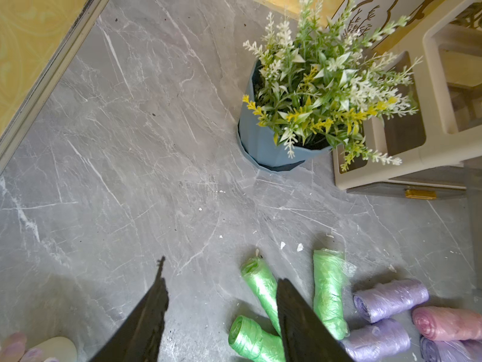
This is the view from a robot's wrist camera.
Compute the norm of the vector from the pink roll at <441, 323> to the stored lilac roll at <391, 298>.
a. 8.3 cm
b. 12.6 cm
a

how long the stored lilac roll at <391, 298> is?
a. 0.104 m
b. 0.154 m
a

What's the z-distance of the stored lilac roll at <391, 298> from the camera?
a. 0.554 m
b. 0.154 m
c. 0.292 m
c

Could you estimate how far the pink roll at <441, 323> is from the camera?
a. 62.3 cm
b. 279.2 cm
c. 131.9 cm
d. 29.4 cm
d

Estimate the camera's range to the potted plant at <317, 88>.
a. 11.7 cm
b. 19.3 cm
b

